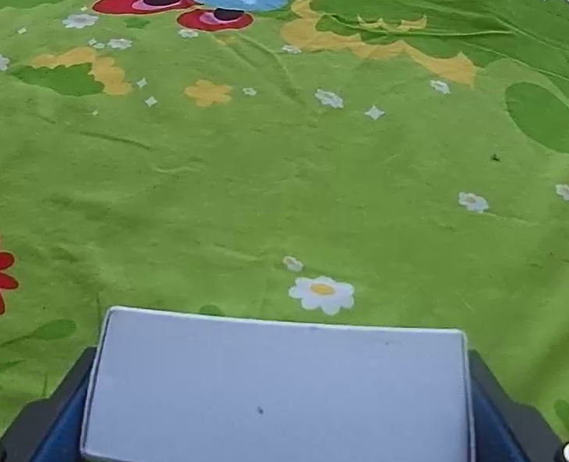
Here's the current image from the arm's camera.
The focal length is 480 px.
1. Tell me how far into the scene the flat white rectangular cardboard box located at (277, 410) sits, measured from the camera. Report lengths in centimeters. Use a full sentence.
The depth at the flat white rectangular cardboard box located at (277, 410) is 9.4 cm.
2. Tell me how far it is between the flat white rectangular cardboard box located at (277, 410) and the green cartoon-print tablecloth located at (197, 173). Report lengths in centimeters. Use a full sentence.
The real-world distance between the flat white rectangular cardboard box located at (277, 410) and the green cartoon-print tablecloth located at (197, 173) is approximately 11.0 cm.
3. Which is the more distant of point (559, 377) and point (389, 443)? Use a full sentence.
Of point (559, 377) and point (389, 443), the one sitting further away is point (559, 377).
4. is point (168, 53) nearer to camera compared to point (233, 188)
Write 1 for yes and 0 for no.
0
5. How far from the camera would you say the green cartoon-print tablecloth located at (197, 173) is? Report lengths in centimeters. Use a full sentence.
The camera is separated from the green cartoon-print tablecloth located at (197, 173) by 18.1 cm.
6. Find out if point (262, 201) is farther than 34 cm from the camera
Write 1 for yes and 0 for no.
0
